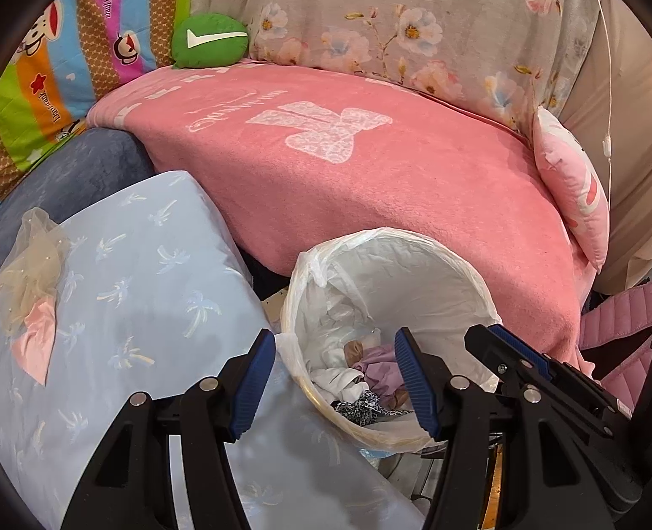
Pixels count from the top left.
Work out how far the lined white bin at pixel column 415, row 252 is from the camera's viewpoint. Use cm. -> 32.4cm
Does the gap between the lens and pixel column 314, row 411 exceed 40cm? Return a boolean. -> False
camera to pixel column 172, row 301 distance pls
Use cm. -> 23.5cm
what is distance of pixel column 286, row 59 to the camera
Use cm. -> 81.4cm
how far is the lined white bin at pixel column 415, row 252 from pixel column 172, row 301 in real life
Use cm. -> 29.6cm
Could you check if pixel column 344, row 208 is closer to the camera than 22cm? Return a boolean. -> False
